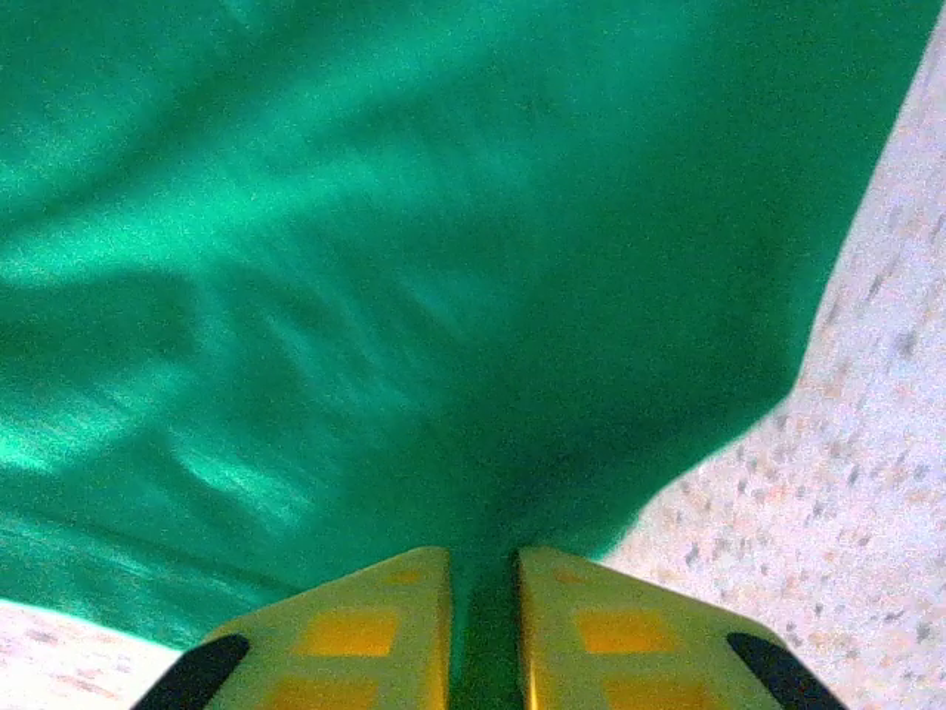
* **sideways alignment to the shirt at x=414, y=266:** left: 13 mm
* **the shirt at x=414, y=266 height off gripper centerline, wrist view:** up: 41 mm
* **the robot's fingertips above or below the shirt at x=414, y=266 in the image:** below
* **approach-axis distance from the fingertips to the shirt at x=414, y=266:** 33 mm
